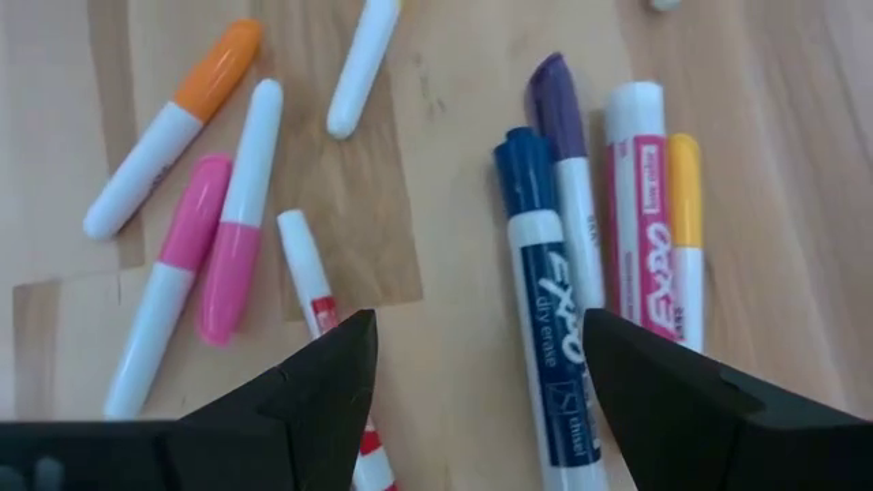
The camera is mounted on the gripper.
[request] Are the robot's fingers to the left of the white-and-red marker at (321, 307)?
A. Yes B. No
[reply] B.
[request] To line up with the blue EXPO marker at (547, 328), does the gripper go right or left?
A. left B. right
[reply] B.
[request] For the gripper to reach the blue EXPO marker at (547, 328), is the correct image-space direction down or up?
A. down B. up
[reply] A.
